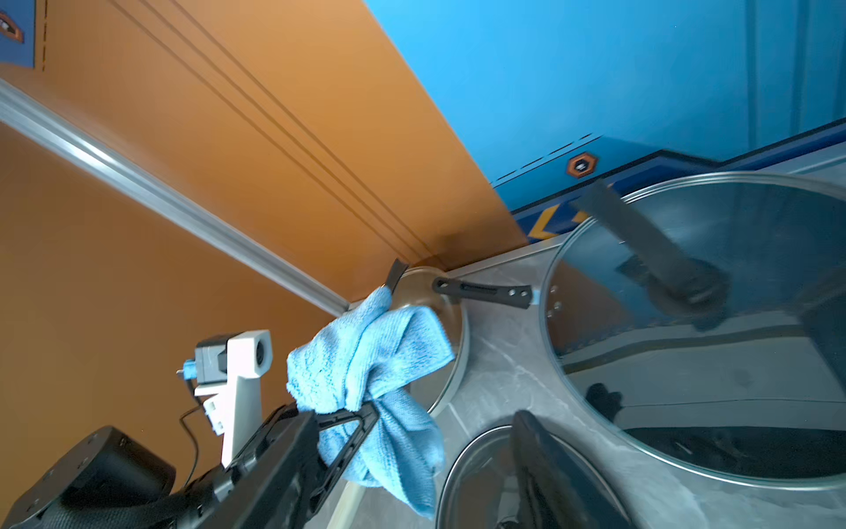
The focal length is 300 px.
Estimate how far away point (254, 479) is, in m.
0.068
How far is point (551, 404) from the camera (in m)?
0.424
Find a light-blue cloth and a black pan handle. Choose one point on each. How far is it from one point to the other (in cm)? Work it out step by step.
Light-blue cloth: pixel (380, 348), depth ≈ 22.2 cm
Black pan handle: pixel (515, 296), depth ≈ 44.9 cm
Difference in the image plane ≈ 18.0 cm
Depth difference = 44.9 - 22.2 = 22.7 cm
Distance = sqrt(difference in the image plane^2 + depth difference^2) = sqrt(18.0^2 + 22.7^2) = 29.0 cm
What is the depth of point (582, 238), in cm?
43.3
